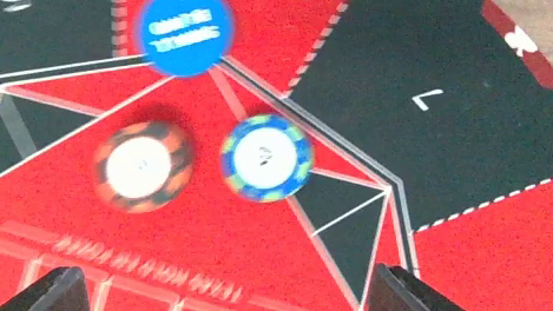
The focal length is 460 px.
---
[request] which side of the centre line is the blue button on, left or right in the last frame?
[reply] left
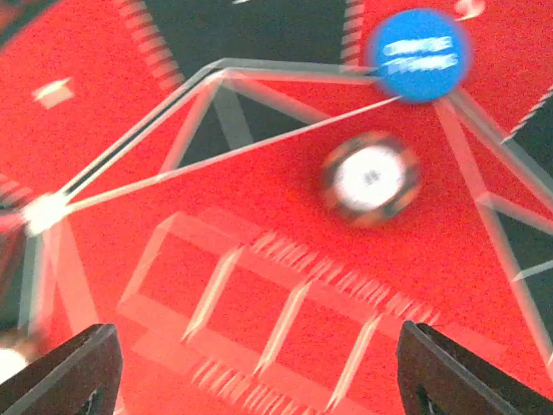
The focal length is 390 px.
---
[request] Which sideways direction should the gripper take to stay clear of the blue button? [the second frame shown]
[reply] left
